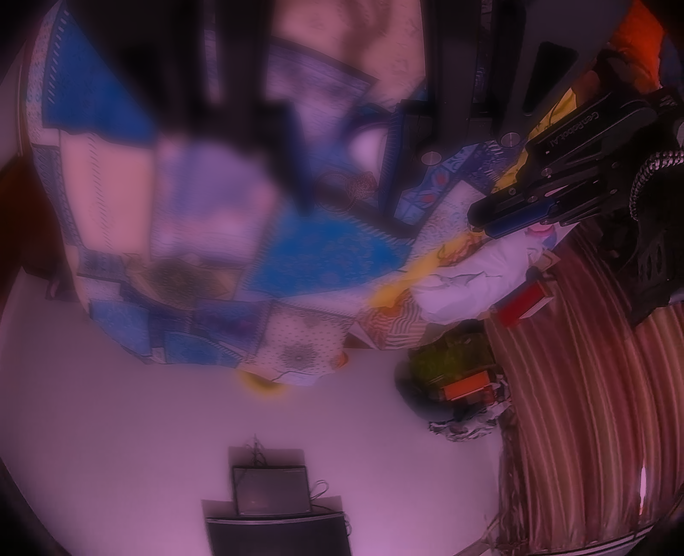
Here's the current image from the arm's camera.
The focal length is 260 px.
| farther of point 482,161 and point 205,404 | point 205,404 |
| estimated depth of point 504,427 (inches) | 61.9 |
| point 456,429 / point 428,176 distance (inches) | 65.4 |
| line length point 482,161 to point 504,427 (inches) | 84.0 |
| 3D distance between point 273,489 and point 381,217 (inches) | 53.6 |
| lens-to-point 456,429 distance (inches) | 54.6 |
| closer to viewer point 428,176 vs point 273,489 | point 428,176 |
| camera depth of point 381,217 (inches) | 14.0 |
